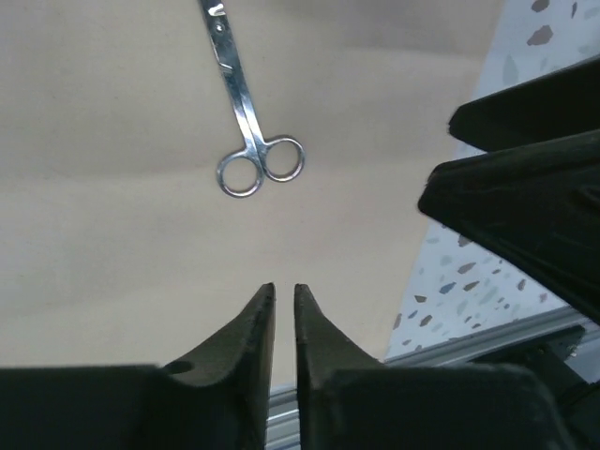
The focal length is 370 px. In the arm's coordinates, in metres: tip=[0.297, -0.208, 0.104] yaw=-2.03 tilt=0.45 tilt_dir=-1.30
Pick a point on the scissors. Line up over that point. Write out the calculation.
Scissors: pixel (257, 149)
Spot straight below the gripper: (241, 196)
Error right in the picture ≈ 0.012 m
Error up in the picture ≈ 0.028 m
Picture right, in the arm's axes = (cos(yaw), sin(yaw)) = (cos(-2.03), sin(-2.03)) = (-0.443, -0.896)
Picture up, in the arm's axes = (-sin(yaw), cos(yaw)) = (0.896, -0.443)
Move = error right × picture right + error up × picture up = 0.012 × (-0.443, -0.896) + 0.028 × (0.896, -0.443) = (0.020, -0.023) m
Target = tip + move = (0.297, -0.208) + (0.020, -0.023) = (0.317, -0.231) m
Length of the move = √(0.020² + (-0.023)²) = 0.030 m
Lined up to begin with (within 0.02 m)? 0.030 ≥ 0.02, so no
